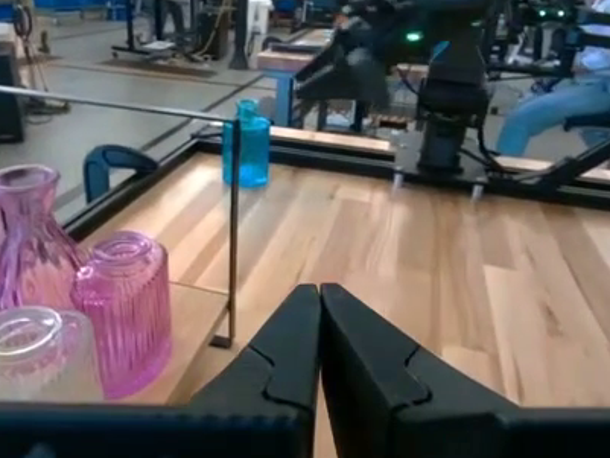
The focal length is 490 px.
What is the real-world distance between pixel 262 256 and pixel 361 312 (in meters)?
0.424

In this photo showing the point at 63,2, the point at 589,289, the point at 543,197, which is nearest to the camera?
the point at 589,289

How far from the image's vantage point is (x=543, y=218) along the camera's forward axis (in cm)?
64.1

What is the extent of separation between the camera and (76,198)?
8.134 feet

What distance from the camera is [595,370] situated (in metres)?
0.395

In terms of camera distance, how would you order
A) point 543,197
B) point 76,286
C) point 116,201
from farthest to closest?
point 543,197 → point 116,201 → point 76,286

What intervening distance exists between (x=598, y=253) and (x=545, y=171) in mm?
158

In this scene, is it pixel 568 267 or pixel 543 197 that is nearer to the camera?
pixel 568 267

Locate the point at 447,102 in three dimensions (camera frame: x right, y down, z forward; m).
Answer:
(0.185, -0.164, 0.647)

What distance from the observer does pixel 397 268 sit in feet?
1.662

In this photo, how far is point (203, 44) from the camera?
5.177 meters

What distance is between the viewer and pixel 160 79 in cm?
452.3

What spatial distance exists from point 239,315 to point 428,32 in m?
0.317

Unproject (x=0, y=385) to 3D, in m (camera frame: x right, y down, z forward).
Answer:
(-0.118, 0.061, 0.185)

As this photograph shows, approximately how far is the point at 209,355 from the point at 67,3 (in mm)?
5633

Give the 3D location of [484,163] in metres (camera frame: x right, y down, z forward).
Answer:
(0.255, -0.093, 0.714)

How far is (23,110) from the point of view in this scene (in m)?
3.395

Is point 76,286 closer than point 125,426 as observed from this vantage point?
No

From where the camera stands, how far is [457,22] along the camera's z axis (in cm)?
46.7

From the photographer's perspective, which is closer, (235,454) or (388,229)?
(235,454)

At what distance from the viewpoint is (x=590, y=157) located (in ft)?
2.147

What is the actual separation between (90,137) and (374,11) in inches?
127.66

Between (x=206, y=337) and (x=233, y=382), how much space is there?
0.277 meters
